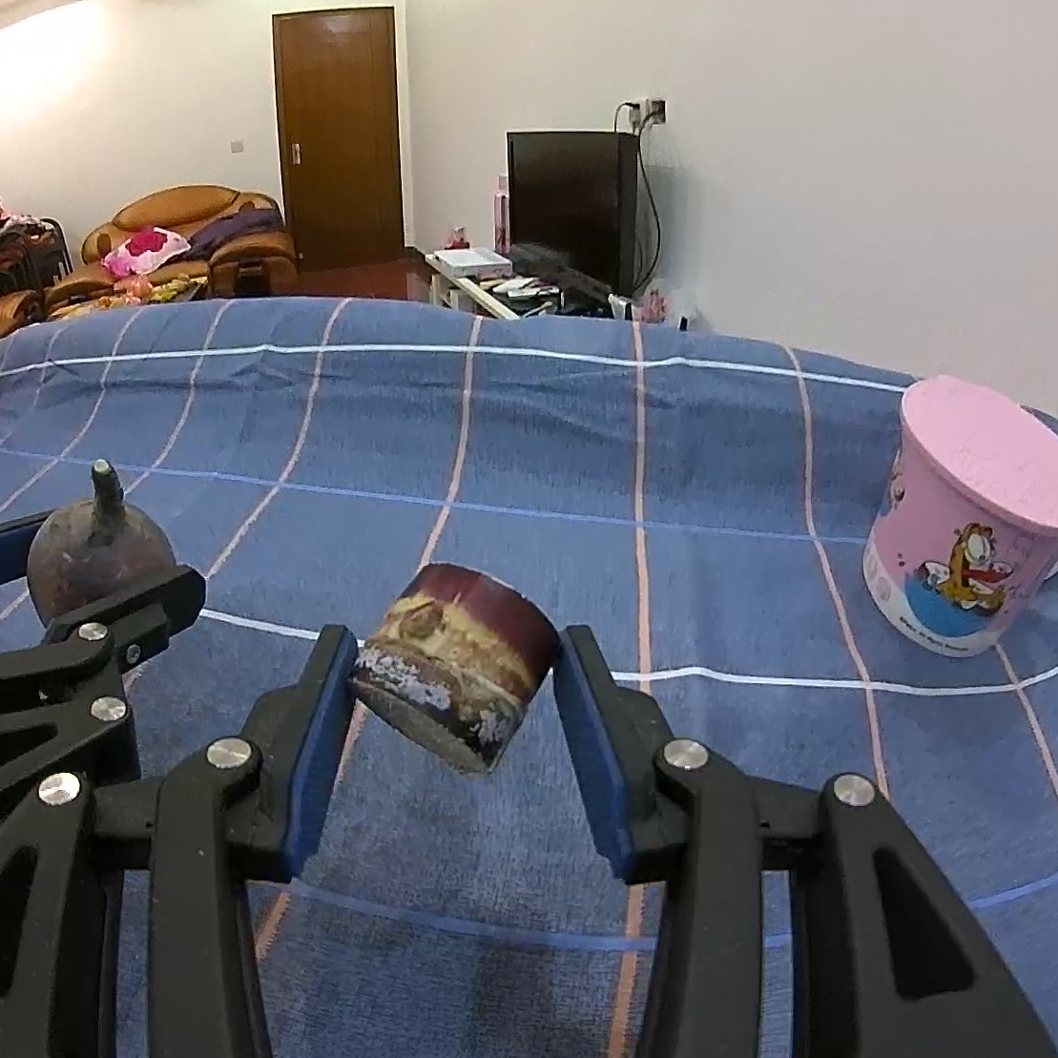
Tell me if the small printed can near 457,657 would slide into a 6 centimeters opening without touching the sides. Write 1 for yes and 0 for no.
1
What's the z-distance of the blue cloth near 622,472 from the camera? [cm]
28 centimeters
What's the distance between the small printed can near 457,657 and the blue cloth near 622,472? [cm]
20 centimeters
